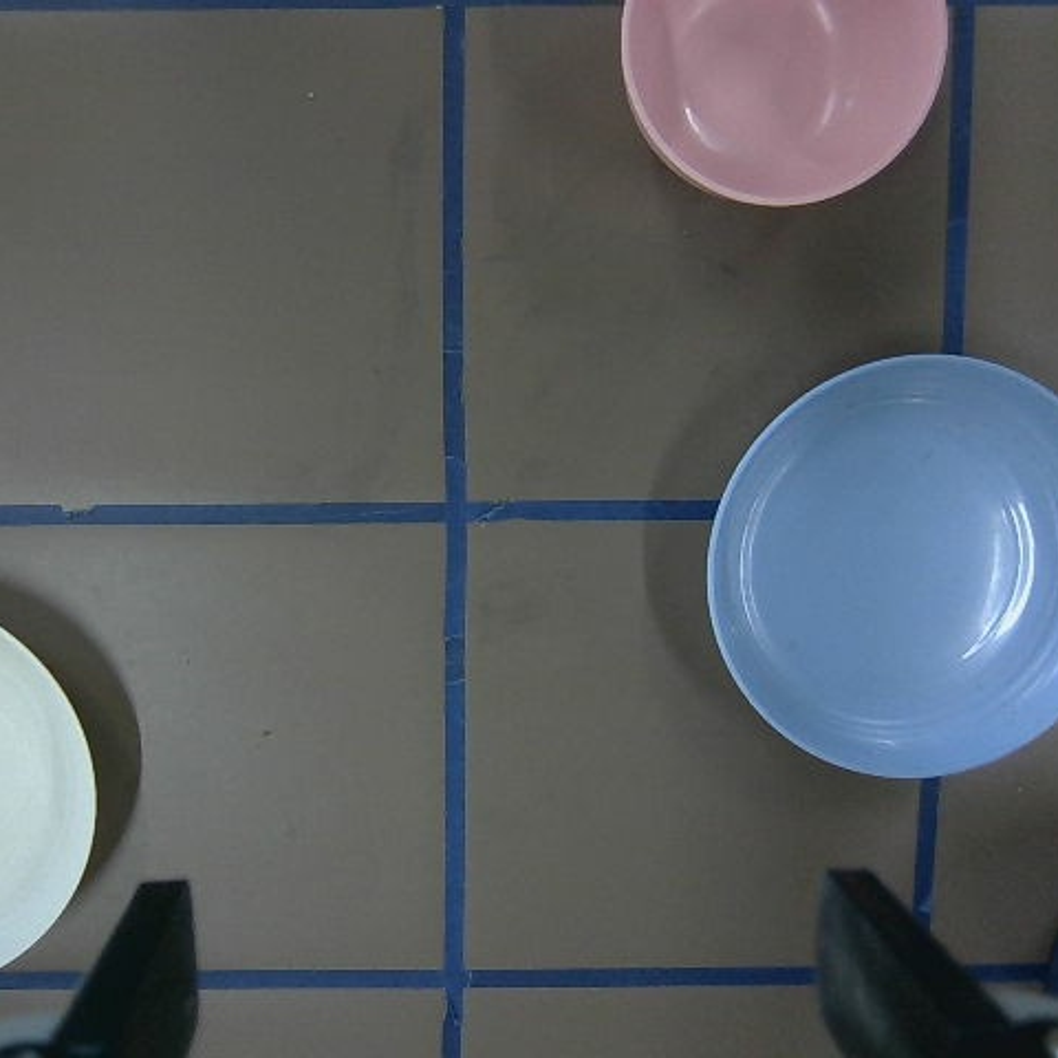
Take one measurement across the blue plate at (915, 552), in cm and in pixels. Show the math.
Physical size ≈ 19.9 cm
Opposite edges: (915, 355), (915, 774)
Apparent size = 774 − 355 = 419 px
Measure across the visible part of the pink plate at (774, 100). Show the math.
Physical size ≈ 12.6 cm
Opposite edges: (631, 102), (931, 102)
Apparent size = 931 − 631 = 300 px
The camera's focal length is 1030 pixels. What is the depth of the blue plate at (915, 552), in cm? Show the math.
Depth = focal length × physical size / apparent size = 1030 × 19.9 / 419 = 48.9 cm
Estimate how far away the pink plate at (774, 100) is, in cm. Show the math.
Depth = focal length × physical size / apparent size = 1030 × 12.6 / 300 = 43.3 cm
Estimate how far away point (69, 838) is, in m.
0.501
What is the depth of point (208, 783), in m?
0.515
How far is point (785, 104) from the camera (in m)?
0.471
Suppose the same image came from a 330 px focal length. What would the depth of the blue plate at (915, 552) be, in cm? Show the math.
Depth = focal length × physical size / apparent size = 330 × 19.9 / 419 = 15.7 cm
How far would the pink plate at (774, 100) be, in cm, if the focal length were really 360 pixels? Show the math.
Depth = focal length × physical size / apparent size = 360 × 12.6 / 300 = 15.1 cm
